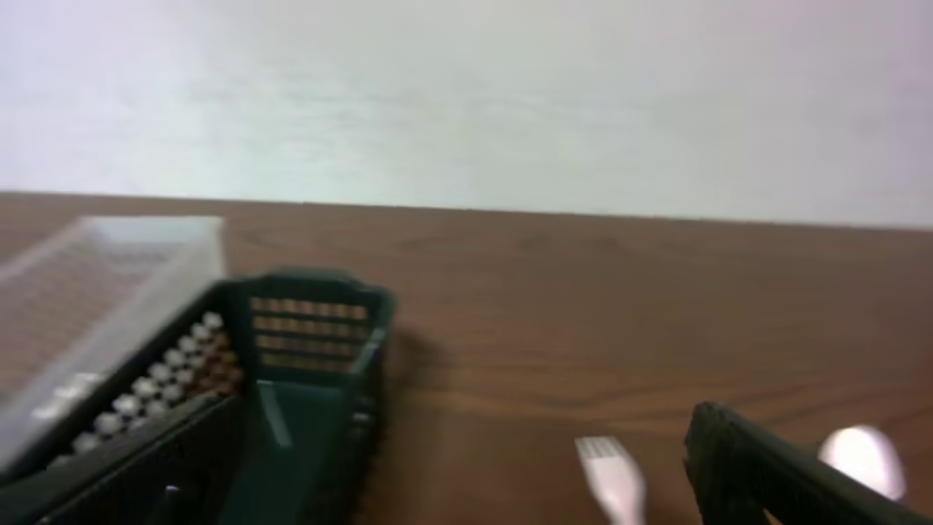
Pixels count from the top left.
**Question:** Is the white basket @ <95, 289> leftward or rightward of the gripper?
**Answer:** Left

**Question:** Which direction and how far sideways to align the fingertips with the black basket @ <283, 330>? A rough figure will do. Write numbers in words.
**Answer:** Left one hundred twenty-six millimetres

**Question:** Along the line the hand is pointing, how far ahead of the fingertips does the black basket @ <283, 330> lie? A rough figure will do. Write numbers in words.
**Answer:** Two hundred six millimetres

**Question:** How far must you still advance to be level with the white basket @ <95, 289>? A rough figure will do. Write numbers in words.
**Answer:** Two hundred seventy-one millimetres

